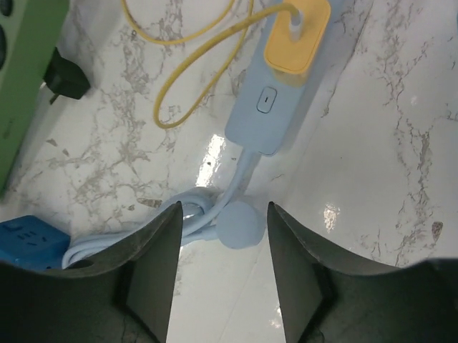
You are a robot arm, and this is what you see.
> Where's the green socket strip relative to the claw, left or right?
I'd say left.
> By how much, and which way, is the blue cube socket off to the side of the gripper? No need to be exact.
Around 184mm to the left.
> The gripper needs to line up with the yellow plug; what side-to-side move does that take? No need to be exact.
38mm to the right, approximately.
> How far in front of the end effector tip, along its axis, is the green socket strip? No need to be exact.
Around 140mm to go.
